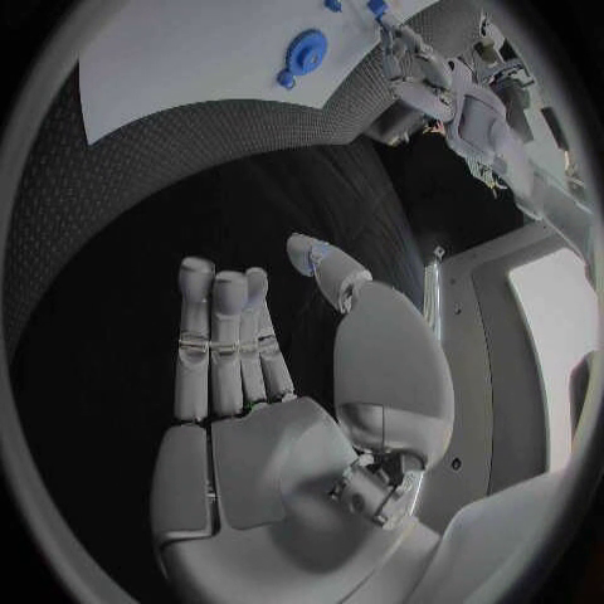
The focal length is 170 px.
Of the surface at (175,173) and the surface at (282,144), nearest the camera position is the surface at (175,173).
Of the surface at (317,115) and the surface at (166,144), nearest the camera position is the surface at (166,144).
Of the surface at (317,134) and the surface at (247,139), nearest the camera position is the surface at (247,139).
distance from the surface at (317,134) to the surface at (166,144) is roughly 40.6 cm
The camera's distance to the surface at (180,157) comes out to 16.8 cm.
